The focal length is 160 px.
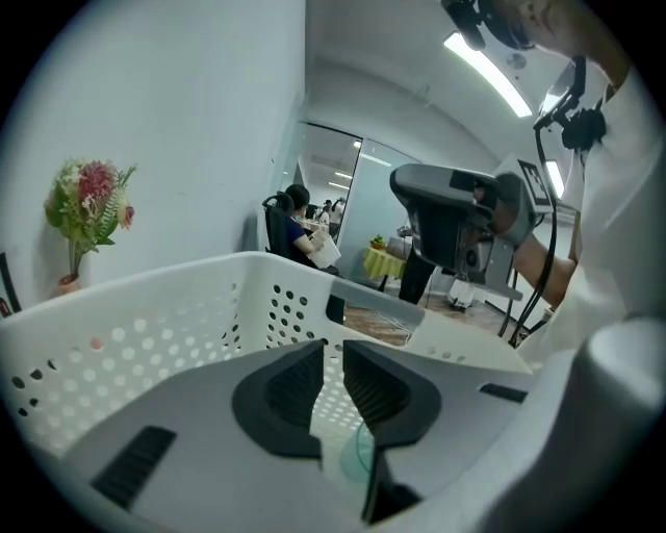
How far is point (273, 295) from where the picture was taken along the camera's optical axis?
0.16 m

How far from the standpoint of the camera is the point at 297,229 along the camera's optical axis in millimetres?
1021

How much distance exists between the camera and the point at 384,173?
2208 millimetres

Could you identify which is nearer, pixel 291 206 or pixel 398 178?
pixel 398 178

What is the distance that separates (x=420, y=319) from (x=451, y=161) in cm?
358.5

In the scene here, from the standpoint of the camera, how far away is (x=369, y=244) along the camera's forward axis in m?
2.58

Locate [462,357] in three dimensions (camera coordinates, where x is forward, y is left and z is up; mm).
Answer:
(103, -113, -81)

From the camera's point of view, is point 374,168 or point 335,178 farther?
point 335,178

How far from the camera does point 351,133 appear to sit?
1867 mm

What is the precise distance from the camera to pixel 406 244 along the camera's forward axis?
80.03 inches

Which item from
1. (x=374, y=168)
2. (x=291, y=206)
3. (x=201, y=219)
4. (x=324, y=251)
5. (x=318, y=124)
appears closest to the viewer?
(x=201, y=219)

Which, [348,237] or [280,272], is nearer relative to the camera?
[280,272]

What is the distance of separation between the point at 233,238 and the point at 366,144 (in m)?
2.33

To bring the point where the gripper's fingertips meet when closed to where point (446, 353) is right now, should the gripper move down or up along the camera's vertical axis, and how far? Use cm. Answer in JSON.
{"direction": "down", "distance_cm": 2.5}

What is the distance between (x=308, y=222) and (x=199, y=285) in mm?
3387

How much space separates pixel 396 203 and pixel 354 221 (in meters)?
0.81

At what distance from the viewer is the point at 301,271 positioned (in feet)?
0.47

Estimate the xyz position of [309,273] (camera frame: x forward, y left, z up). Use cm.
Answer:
(14.1, 2.3, -0.7)

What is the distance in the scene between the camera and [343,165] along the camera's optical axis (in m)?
2.31

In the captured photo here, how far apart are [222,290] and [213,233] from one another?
0.74 metres

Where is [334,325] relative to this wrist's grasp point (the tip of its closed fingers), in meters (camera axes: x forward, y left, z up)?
(0.031, 0.008, -0.002)

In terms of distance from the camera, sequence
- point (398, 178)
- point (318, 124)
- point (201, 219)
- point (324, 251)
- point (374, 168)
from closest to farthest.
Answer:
point (398, 178) → point (201, 219) → point (324, 251) → point (318, 124) → point (374, 168)

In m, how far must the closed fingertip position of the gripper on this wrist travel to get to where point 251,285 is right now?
0.11

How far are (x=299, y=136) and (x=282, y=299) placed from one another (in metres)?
2.31

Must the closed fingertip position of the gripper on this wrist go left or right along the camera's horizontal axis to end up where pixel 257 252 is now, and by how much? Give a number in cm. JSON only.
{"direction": "left", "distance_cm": 8.7}

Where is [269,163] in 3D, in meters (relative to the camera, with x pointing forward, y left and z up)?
(1.130, 0.558, 0.866)

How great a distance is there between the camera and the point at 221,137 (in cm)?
45.8
